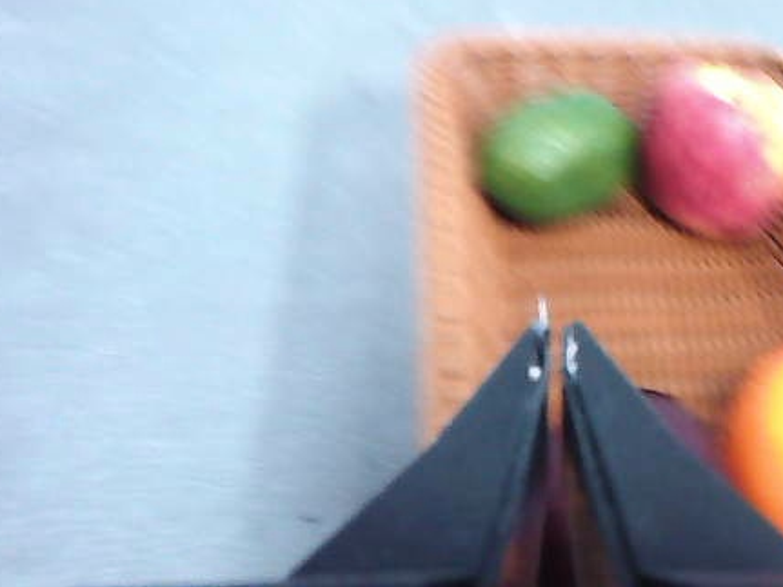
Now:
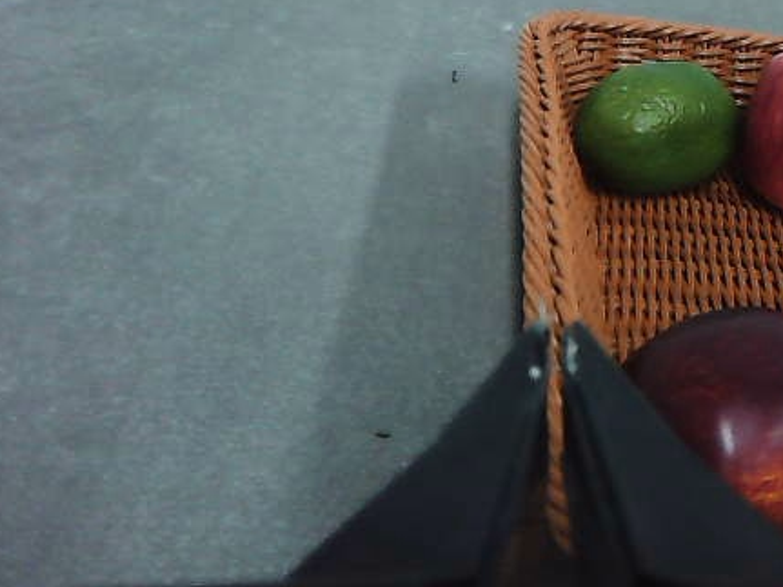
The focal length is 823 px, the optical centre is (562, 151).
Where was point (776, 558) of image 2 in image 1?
on the gripper
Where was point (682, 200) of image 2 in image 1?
[585, 224]
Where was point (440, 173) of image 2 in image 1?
[349, 216]
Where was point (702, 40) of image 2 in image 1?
[600, 59]
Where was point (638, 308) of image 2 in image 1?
hidden
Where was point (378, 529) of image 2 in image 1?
on the gripper
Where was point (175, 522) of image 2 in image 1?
out of view
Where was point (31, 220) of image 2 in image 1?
out of view
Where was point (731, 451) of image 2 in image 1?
hidden
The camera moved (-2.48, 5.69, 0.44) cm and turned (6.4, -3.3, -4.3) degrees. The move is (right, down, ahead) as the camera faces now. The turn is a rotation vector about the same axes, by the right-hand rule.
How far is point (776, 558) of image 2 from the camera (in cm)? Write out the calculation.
Same point in image 1: it moves with the camera, so can't triangulate
Depth ≈ 7.0 cm
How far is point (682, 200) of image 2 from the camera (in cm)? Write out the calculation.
Same point in image 1: (585, 224)
Lens distortion: small
Corrected for the turn = (585, 224) rotated by (-6.4, 3.3, 4.3) degrees = (624, 322)
Parallax in y = 322 - 200 = 122 px
Pixels from centre = 322 - 151 = 171 px
Depth = (focal length * move down - pixels from centre * move ahead) / parallax = (823 * 5.69 - 171 * 0.44) / 122 = (4682.87 - 75.24) / 122 = 4607.63 / 122 = 37.8 cm
